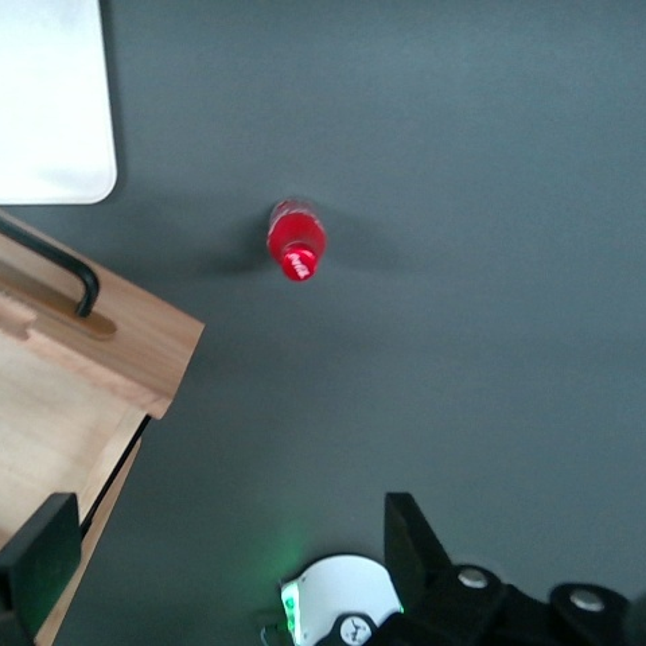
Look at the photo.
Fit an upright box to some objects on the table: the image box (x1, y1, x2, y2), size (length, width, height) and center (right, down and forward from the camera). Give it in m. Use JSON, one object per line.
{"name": "red bottle", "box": [268, 199, 327, 281], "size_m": [0.045, 0.045, 0.190], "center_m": [-0.027, -0.091, 0.488]}

